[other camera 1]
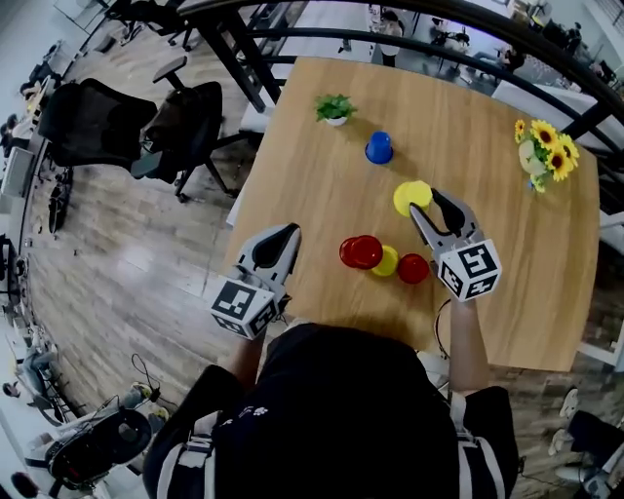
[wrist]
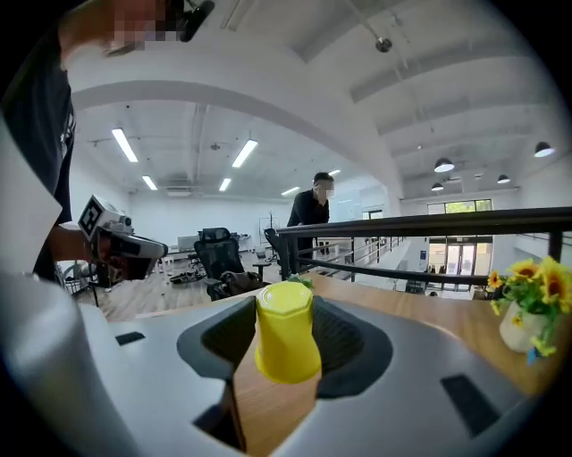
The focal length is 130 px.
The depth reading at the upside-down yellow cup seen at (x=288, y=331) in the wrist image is 9 centimetres.
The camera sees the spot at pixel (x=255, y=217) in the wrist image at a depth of 645 centimetres.
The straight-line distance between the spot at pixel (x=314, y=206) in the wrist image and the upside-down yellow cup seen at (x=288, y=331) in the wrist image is 133 centimetres.
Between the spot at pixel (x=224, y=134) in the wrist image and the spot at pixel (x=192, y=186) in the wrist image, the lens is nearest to the spot at pixel (x=224, y=134) in the wrist image.
